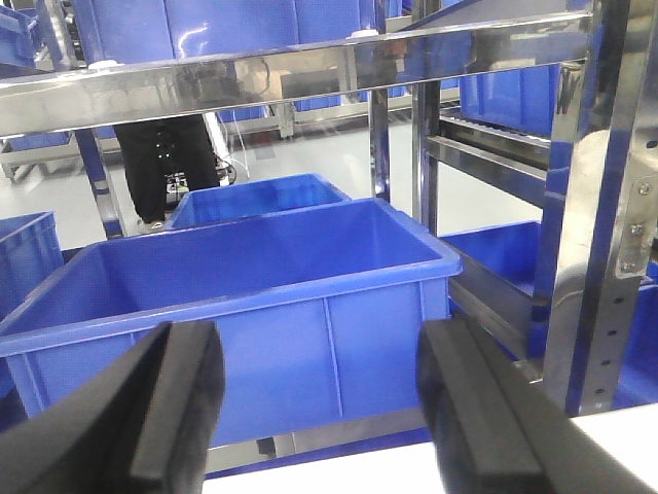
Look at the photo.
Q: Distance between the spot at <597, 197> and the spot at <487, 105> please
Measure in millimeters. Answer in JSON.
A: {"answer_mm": 642}
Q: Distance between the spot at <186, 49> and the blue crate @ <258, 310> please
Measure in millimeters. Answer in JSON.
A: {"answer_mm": 456}
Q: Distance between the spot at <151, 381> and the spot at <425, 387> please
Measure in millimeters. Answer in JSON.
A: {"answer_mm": 54}
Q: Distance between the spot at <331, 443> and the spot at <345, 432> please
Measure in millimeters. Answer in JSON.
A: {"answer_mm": 22}
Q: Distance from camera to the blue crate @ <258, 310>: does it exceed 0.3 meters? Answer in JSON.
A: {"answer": true}
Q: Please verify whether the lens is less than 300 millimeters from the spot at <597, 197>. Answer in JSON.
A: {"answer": false}
